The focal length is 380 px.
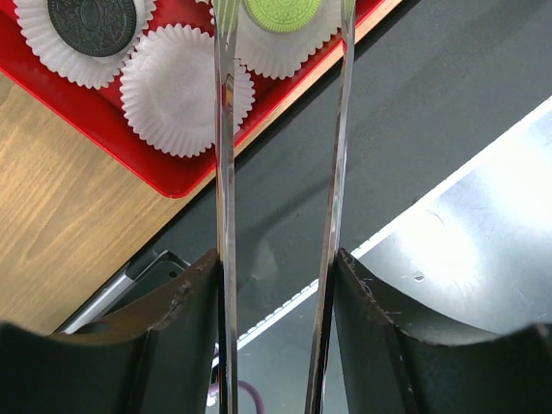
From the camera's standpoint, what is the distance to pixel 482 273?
335 millimetres

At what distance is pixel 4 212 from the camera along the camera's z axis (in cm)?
27.7

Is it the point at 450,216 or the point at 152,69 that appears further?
the point at 450,216

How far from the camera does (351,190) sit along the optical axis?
28.9 cm

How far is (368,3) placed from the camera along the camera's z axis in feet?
0.65

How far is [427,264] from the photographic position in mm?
326

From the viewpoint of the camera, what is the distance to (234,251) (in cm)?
29.5

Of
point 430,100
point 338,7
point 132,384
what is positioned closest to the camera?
point 132,384

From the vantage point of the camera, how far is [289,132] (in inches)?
10.47

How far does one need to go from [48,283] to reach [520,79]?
1.284ft

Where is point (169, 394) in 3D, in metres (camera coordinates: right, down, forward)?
(-0.023, 0.040, 0.079)

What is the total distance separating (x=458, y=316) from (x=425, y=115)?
0.20 metres

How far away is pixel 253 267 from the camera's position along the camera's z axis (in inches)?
12.33

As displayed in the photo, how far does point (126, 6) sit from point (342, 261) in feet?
0.62

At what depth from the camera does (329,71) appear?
251mm

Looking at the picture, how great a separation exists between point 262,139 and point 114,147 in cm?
10.1

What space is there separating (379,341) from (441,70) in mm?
233

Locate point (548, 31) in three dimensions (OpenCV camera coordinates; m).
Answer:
(0.182, -0.117, 0.247)

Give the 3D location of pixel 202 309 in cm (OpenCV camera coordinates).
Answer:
(-2.1, 3.0, 11.0)

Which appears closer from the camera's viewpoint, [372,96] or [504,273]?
[372,96]

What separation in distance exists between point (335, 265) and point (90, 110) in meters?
0.17

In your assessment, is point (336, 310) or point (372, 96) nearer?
point (336, 310)

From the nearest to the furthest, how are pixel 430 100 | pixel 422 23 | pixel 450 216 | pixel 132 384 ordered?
1. pixel 132 384
2. pixel 422 23
3. pixel 430 100
4. pixel 450 216
